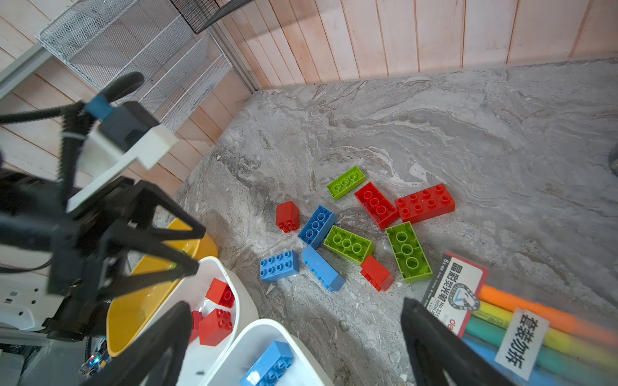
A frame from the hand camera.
Prompt: Express the location of the white label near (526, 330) relative to the camera as a 3D vector in centimetres, with the axes being x right, y down, z forward.
Response: (20.2, 11.5, 18.7)

